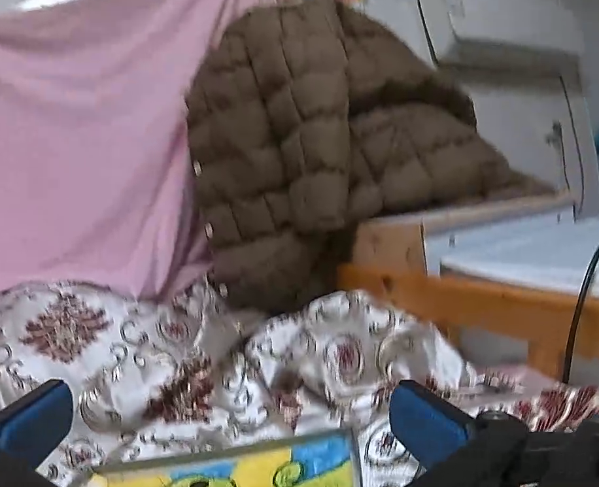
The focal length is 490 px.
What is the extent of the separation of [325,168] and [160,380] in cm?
45.9

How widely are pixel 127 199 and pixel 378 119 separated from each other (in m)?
0.699

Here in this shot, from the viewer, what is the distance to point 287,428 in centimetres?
60.3

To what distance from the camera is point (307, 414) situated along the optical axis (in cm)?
61.0

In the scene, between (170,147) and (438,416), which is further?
(170,147)

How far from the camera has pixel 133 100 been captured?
1.271 metres

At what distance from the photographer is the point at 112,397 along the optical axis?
696mm

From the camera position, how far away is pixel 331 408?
598 millimetres

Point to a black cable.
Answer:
[584,293]

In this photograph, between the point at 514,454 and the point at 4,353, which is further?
the point at 4,353

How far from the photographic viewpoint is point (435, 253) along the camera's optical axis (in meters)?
0.690

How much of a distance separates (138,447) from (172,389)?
13.2cm

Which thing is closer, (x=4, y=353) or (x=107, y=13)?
(x=4, y=353)

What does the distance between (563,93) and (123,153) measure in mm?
1873

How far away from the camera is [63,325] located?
32.23 inches

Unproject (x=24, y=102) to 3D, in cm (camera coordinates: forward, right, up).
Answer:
(119.0, -77.1, 42.2)

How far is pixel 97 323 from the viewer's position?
32.67 inches

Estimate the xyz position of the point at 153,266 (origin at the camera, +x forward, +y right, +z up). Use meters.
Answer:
(1.240, -0.384, -0.058)

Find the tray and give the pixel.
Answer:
[237, 452]
